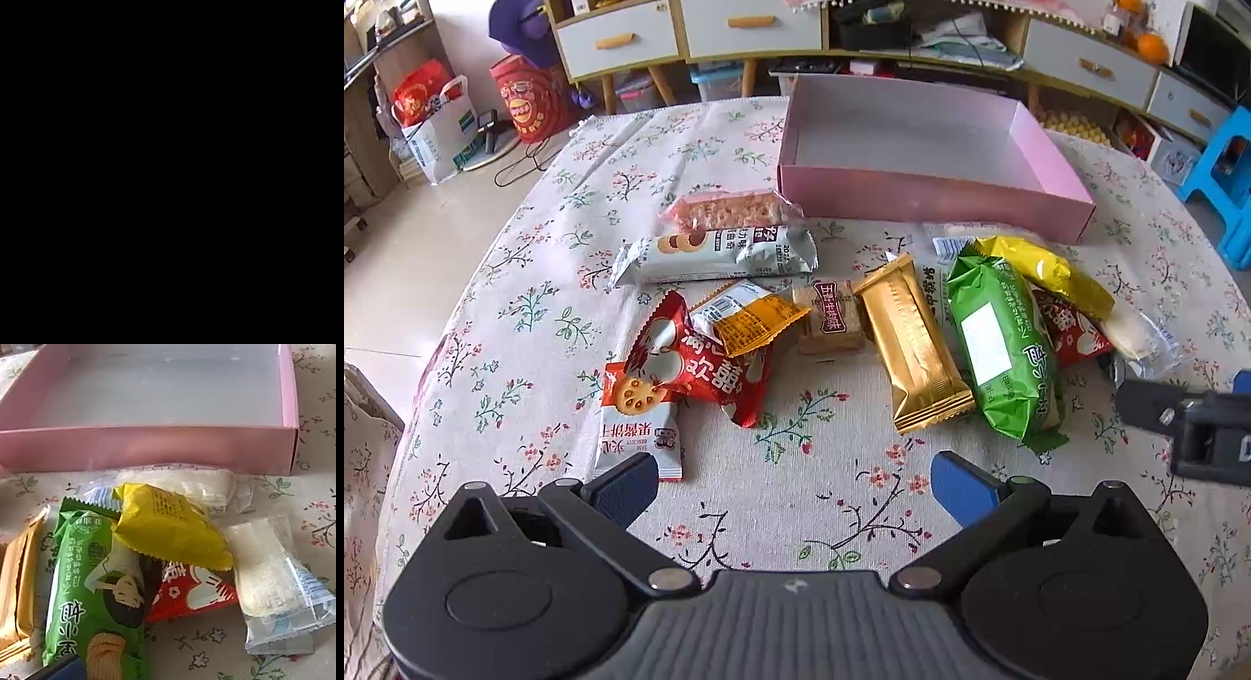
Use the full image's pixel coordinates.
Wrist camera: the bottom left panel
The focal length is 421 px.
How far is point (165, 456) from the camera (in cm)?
29.9
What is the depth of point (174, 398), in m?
0.368
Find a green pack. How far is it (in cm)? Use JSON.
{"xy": [95, 595], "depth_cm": 19.6}
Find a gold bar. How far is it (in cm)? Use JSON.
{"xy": [16, 595], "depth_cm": 21.6}
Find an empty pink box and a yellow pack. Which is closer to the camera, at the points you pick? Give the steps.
Empty pink box: pixel (140, 446), depth: about 29.2 cm
Yellow pack: pixel (168, 528), depth: about 20.1 cm
Depths: 20.1 < 29.2
Closer to the camera: yellow pack
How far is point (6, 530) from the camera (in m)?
0.282
